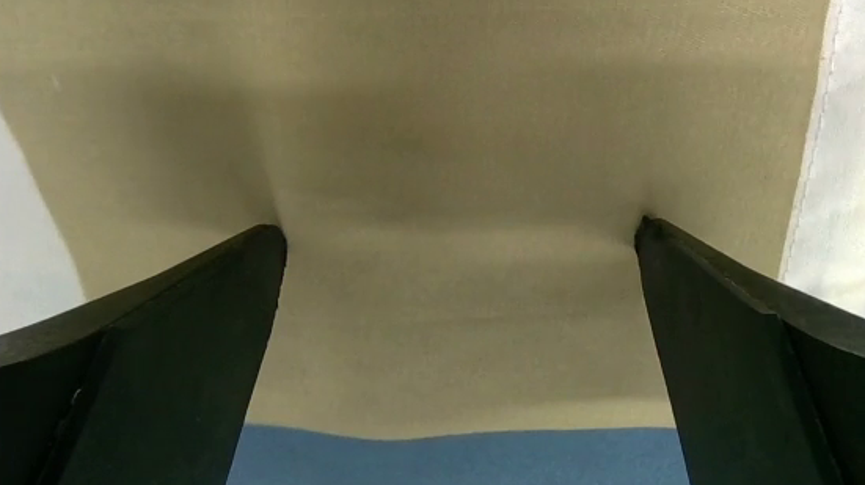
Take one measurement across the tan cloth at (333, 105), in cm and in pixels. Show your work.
Actual span ~ 19.1 cm
Opposite edges: (0, 105), (809, 105)
Span in pixels = 809 - 0 = 809 px
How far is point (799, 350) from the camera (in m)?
0.076
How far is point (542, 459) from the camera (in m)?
0.190
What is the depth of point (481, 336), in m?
0.169
